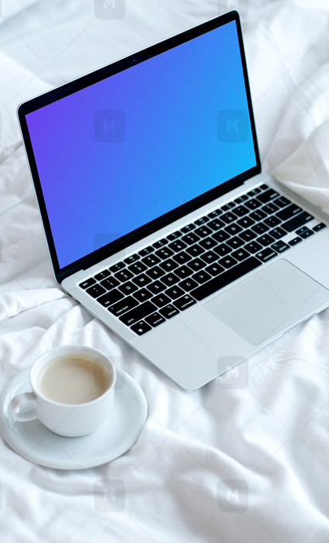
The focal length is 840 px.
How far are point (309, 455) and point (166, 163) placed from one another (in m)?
0.41

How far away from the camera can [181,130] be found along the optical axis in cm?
104

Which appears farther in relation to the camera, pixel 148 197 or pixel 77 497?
pixel 148 197

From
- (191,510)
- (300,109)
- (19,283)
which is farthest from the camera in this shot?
(300,109)

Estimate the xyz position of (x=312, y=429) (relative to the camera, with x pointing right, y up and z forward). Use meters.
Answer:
(0.15, -0.16, 0.84)

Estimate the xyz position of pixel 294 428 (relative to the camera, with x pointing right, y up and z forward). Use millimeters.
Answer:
(131, -158, 846)

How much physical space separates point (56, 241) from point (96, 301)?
8 centimetres

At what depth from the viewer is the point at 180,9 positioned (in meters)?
1.50

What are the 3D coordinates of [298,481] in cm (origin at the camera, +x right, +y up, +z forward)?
(13, -20, 79)

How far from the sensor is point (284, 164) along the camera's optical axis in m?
1.13

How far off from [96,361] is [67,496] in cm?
13

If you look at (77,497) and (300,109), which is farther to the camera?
(300,109)

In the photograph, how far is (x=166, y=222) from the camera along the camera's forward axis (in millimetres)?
1057

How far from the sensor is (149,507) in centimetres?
78

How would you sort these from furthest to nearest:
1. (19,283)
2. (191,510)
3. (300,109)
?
(300,109), (19,283), (191,510)

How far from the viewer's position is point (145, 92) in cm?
100

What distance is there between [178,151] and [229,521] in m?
0.47

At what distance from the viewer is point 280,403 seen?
34.0 inches

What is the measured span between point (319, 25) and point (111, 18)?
0.36 metres

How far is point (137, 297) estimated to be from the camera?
3.21 feet

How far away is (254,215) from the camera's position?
1.09 metres

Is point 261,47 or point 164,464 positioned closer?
point 164,464

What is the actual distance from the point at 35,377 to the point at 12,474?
92 mm
